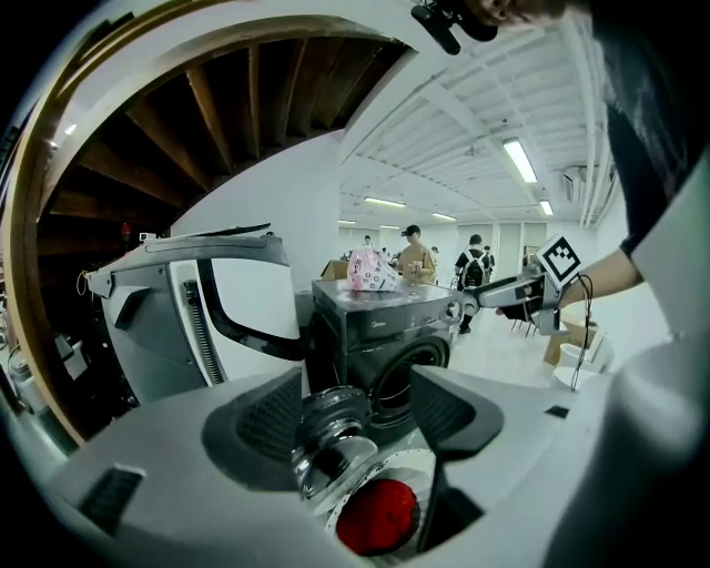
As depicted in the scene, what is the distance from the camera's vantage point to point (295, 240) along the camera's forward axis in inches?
67.03

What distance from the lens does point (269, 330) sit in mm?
495

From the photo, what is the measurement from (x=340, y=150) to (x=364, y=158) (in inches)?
35.56

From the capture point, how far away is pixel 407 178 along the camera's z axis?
3007mm

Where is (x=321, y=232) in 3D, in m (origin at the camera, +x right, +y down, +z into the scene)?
(-0.386, -0.631, 1.840)

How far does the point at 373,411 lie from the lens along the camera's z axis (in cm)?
59.2

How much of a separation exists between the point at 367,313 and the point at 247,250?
399 millimetres

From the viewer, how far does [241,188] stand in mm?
1269

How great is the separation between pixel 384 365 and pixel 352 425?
0.229m

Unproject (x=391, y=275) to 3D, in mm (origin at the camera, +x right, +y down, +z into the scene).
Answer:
(155, -51, 709)

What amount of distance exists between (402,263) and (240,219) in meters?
1.946

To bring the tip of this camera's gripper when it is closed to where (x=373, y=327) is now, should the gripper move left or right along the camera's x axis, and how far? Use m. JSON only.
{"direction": "right", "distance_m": 0.047}

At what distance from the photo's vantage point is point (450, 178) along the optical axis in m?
2.741

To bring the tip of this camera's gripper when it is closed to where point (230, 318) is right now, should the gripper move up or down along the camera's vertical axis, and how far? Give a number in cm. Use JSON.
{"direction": "down", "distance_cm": 3.4}

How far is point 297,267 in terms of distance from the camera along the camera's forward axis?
1793mm

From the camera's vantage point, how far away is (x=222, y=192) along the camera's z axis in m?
1.188

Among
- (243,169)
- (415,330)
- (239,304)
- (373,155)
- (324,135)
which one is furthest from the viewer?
(373,155)

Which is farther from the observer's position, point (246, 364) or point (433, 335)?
point (433, 335)

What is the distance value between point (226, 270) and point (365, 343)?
1.470 ft

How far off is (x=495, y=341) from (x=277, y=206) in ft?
11.898

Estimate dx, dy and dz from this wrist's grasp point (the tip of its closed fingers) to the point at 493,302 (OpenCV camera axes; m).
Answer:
(0.215, -0.030, 0.116)

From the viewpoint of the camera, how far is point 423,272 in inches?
77.60

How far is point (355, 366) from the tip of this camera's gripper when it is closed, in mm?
438

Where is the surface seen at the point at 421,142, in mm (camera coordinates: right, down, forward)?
(917, -2021, 1811)

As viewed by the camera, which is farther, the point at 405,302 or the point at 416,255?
the point at 416,255

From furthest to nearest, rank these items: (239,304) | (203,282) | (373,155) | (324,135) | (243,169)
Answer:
(373,155), (324,135), (243,169), (239,304), (203,282)

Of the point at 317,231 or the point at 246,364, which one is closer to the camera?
the point at 246,364
